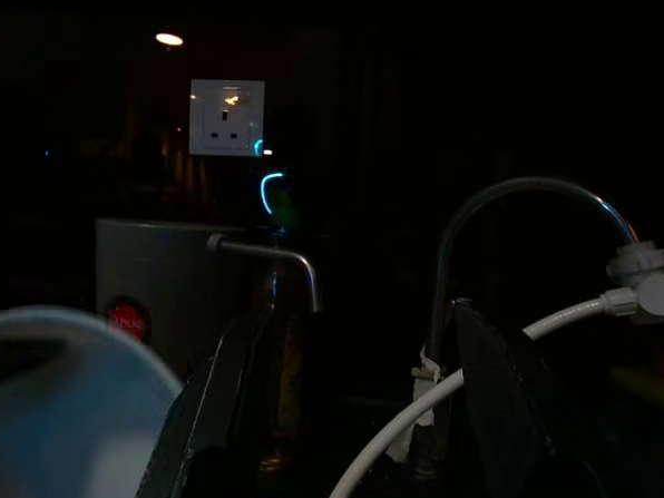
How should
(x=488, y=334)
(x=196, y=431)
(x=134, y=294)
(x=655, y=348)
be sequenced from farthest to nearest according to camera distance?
(x=655, y=348), (x=134, y=294), (x=488, y=334), (x=196, y=431)

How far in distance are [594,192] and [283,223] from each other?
0.894ft

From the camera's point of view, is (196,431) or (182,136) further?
(182,136)

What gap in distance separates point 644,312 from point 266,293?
30.3cm

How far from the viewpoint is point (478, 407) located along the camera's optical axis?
0.301 feet

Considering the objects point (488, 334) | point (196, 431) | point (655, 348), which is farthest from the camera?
point (655, 348)

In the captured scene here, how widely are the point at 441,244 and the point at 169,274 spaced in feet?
0.81

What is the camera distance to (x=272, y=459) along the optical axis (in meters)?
0.43

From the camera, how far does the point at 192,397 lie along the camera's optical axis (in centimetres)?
7.3

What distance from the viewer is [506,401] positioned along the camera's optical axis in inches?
3.09

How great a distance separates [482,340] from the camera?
0.299ft

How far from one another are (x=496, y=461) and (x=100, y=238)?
365 mm

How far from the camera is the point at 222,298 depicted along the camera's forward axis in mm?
385

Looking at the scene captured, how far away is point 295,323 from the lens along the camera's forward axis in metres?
0.43

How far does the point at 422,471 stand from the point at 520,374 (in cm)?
42.3

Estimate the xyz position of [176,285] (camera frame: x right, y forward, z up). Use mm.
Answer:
(-123, 356, -29)

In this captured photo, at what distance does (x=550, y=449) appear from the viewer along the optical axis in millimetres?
64

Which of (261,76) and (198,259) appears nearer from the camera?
(198,259)

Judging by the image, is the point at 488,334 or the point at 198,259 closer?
the point at 488,334

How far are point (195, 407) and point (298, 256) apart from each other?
24.4cm

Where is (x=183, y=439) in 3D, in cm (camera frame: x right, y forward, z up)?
(-2.2, 6.6, -2.8)

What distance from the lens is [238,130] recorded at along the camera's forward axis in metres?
0.49

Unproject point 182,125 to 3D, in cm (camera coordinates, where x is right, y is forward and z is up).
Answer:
(-16.4, 49.2, 13.7)
